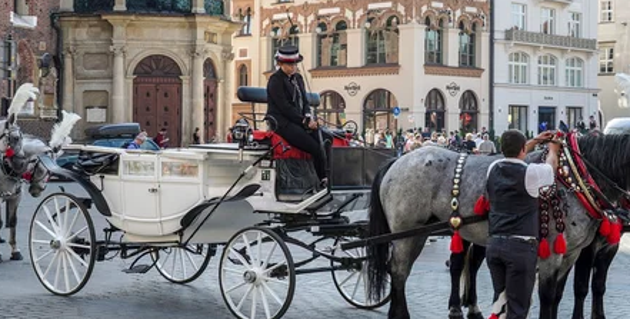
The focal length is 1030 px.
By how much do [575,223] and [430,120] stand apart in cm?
4486

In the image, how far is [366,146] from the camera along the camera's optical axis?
10161 millimetres

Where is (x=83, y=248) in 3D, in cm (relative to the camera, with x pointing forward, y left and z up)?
(1121, 249, -96)

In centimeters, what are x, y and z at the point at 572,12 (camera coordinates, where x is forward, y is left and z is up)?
(6090, -1530, 876)

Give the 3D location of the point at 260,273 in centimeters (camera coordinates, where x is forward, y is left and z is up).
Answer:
(945, 50, -105)

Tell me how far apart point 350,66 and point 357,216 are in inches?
1424

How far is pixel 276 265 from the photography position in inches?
370

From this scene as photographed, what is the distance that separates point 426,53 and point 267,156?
4394 cm

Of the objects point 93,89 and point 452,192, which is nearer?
point 452,192

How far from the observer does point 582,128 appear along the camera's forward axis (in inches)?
405

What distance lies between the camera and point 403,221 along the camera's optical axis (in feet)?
29.0

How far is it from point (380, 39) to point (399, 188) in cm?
4584

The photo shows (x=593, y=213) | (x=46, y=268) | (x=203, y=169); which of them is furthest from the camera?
(x=46, y=268)

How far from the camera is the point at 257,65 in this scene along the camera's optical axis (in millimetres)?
59724

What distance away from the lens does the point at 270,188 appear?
9.96 m

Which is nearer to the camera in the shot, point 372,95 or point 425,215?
point 425,215

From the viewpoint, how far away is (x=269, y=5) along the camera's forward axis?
5878 cm

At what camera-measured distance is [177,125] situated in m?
37.0

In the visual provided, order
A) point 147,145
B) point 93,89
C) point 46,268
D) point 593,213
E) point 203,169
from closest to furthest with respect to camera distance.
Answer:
1. point 593,213
2. point 203,169
3. point 46,268
4. point 147,145
5. point 93,89

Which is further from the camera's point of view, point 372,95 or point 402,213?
point 372,95

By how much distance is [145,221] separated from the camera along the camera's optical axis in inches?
429

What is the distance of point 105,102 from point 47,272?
2514 cm

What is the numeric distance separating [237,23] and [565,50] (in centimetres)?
2787
